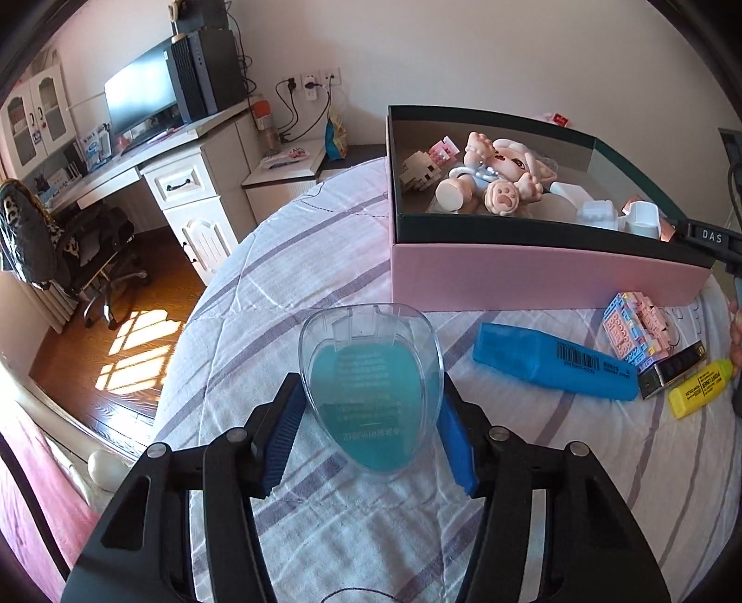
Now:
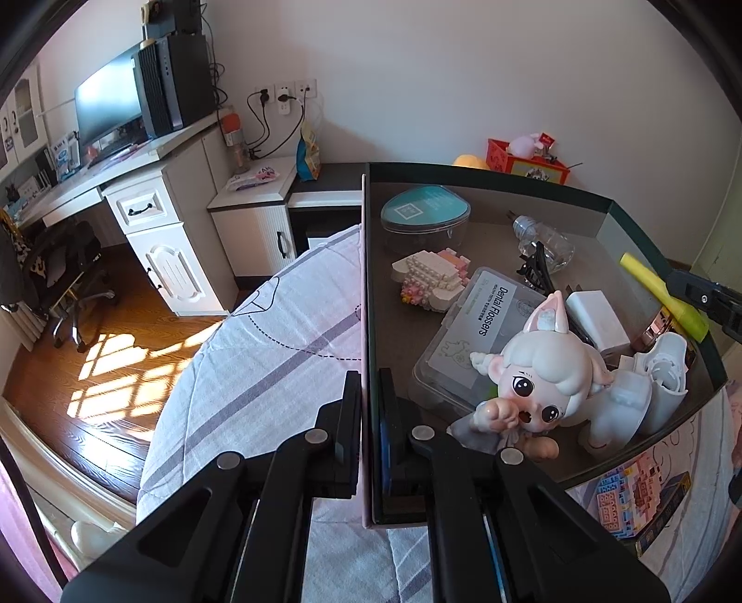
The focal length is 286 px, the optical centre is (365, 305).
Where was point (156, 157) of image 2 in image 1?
[195, 135]
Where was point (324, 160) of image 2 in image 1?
[351, 142]
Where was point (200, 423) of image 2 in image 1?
[260, 258]
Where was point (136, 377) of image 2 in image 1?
[167, 347]
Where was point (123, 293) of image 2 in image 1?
[155, 274]
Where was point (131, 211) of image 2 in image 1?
[169, 187]
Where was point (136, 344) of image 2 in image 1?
[168, 318]
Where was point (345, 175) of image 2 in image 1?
[371, 155]
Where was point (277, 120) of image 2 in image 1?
[304, 106]
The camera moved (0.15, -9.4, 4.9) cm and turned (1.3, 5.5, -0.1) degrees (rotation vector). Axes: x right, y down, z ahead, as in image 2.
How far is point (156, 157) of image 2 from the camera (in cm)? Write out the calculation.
Match in image 1: (195, 135)
Lens distortion: too large to triangulate
Depth by eye ≈ 55.4 cm
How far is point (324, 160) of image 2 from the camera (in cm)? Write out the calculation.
Match in image 1: (351, 142)
Lens distortion: too large to triangulate
Depth by eye ≈ 113.0 cm
